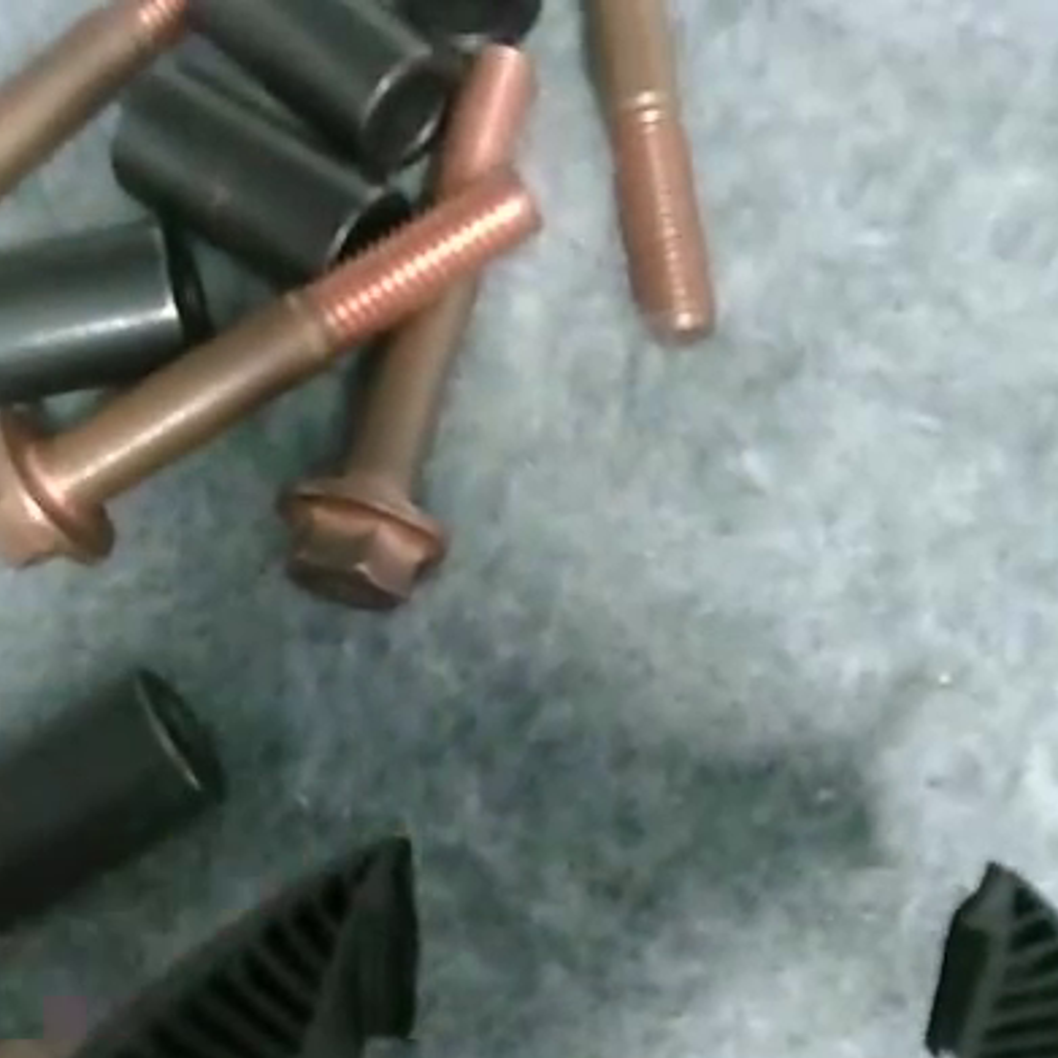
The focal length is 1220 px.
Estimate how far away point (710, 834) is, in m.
0.138
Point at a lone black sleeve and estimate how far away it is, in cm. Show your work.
Location: (44, 805)
Endpoints: (9, 745), (94, 881)
Size in pixels = √((94 − 9)² + (881 − 745)²) = 160 px
True size ≈ 1.8 cm
Distance = focal length × true size ÷ size in pixels = 1220 × 1.8 ÷ 160 = 13.7 cm
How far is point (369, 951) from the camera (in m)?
0.113
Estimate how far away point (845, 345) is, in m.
0.148
